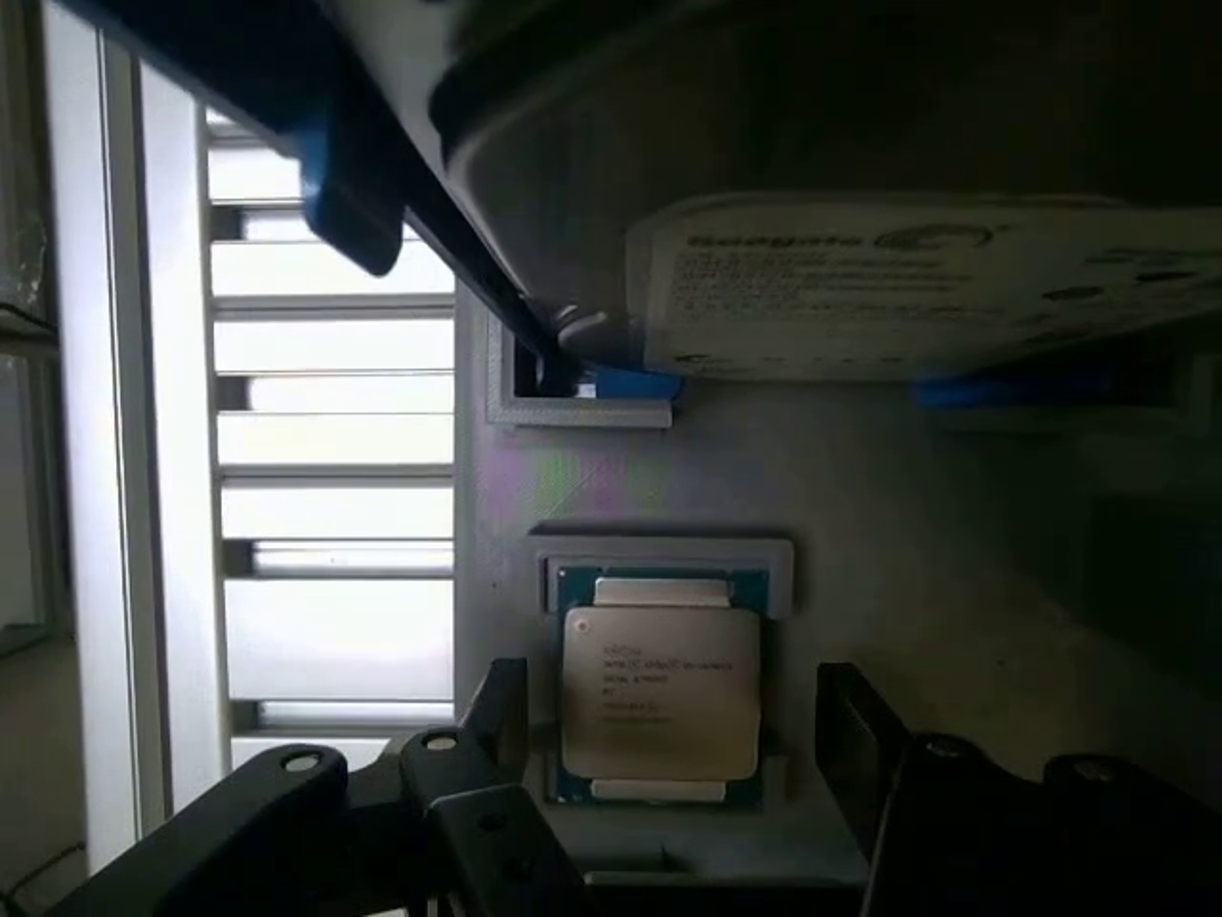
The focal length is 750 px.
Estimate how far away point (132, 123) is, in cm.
17.8
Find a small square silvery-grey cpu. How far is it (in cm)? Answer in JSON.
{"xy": [659, 679], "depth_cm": 15.8}
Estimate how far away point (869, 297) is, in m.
0.074
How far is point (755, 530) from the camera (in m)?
0.168
